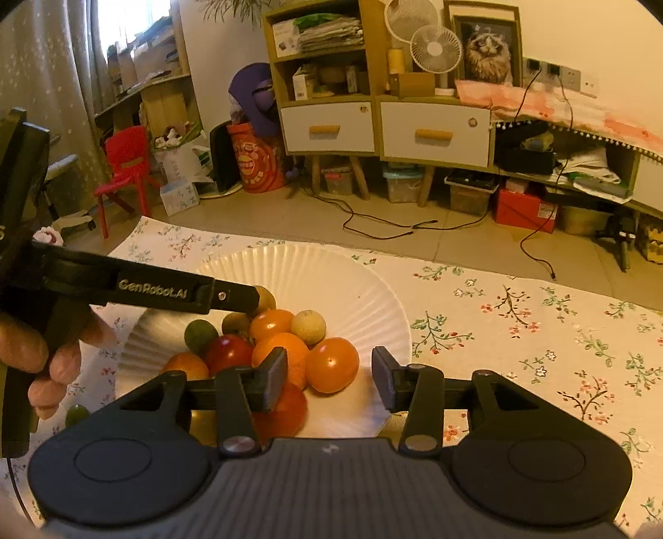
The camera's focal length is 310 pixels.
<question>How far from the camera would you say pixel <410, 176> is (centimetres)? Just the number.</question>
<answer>101.9</answer>
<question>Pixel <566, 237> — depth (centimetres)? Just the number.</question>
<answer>82.6</answer>
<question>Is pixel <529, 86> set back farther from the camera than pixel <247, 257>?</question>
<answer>Yes.</answer>
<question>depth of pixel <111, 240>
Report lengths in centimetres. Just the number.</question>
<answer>126.9</answer>
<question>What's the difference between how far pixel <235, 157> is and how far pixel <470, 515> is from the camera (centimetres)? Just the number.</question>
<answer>132.2</answer>
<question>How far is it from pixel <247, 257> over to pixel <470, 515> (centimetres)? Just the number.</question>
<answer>26.1</answer>
